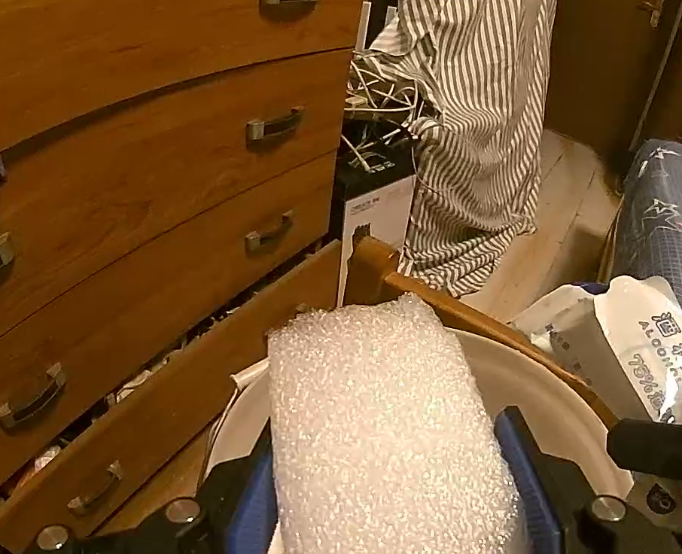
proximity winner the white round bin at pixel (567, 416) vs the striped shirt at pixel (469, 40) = white round bin
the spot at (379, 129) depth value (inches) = 34.8
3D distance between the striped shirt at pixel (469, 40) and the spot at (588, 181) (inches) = 49.1
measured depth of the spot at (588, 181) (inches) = 75.9
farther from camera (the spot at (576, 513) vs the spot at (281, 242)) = spot at (281, 242)
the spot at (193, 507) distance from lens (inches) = 2.9
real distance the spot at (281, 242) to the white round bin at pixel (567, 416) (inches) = 22.8
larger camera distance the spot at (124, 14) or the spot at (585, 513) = spot at (124, 14)
